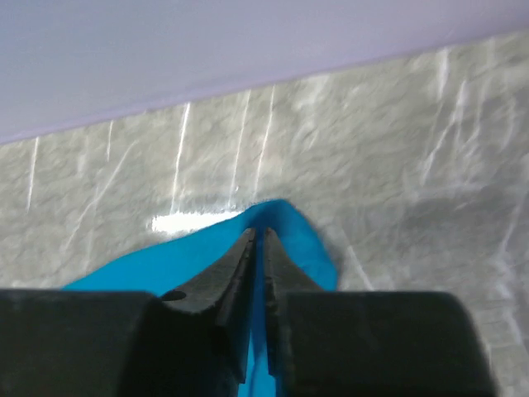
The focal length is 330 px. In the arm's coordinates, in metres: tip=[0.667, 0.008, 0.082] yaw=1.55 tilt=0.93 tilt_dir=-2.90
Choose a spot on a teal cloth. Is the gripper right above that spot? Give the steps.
Teal cloth: pixel (154, 269)
Going straight down, the gripper lands at: (292, 227)
Offset right in the image ~ -0.104 m
Offset up in the image ~ -0.035 m
Image right, in the arm's axes = (cos(yaw), sin(yaw)) = (cos(1.55), sin(1.55)) = (0.021, 1.000)
Image up, in the arm's axes = (-sin(yaw), cos(yaw)) = (-1.000, 0.021)
Move = offset right * image right + offset up * image up = -0.104 * (0.021, 1.000) + (-0.035) * (-1.000, 0.021) = (0.033, -0.105) m
New position = tip + move = (0.667, 0.008) + (0.033, -0.105) = (0.700, -0.097) m
Length of the move = sqrt(0.033**2 + (-0.105)**2) = 0.110 m
Lined up (within 0.02 m)? 0.110 >= 0.02, so no
